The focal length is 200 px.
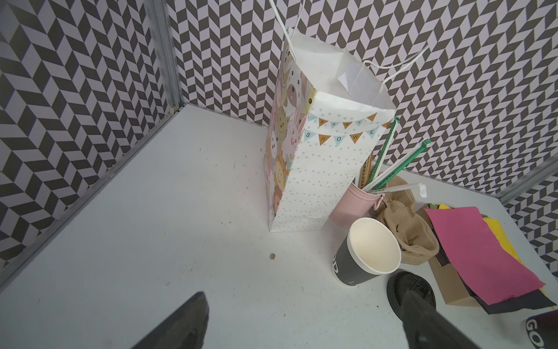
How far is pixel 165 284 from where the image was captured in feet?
0.968

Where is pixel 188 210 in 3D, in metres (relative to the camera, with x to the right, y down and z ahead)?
(-0.217, 0.038, 0.376)

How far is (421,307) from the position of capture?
0.078 meters

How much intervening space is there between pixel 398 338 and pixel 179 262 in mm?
390

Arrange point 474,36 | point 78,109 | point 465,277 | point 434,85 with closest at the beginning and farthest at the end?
point 78,109, point 465,277, point 474,36, point 434,85

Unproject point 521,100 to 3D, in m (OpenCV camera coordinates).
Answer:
(0.602, -0.235, 0.529)

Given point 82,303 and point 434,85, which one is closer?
point 82,303

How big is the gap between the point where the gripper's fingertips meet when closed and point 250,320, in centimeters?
25.4

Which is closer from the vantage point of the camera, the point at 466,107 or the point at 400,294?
the point at 400,294

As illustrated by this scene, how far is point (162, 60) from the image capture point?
1.682 ft

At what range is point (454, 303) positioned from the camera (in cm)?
39.8

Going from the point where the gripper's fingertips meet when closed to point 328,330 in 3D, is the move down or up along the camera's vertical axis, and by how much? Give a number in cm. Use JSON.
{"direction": "down", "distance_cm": 16.2}

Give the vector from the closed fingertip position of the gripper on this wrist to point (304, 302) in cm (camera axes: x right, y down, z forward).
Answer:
(0.7, 12.7, 23.8)

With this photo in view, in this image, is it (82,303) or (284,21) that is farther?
(284,21)

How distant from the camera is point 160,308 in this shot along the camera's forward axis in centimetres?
27.7

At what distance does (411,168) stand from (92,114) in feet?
2.877

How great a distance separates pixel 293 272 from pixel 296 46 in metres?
0.380

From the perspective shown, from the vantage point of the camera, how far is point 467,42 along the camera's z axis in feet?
1.492

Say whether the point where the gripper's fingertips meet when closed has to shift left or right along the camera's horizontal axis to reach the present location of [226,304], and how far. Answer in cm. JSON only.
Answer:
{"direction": "left", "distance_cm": 11.3}

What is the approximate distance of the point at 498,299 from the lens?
37.3 centimetres

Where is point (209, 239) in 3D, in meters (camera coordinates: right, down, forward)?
(-0.164, 0.085, 0.353)

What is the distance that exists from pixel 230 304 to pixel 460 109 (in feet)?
2.413

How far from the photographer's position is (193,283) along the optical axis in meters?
0.305

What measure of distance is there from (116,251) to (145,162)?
0.185 meters

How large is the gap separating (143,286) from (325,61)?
0.467 m

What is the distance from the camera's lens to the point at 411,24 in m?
0.442

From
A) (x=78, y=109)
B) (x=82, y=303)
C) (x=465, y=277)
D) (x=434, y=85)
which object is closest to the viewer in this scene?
(x=82, y=303)
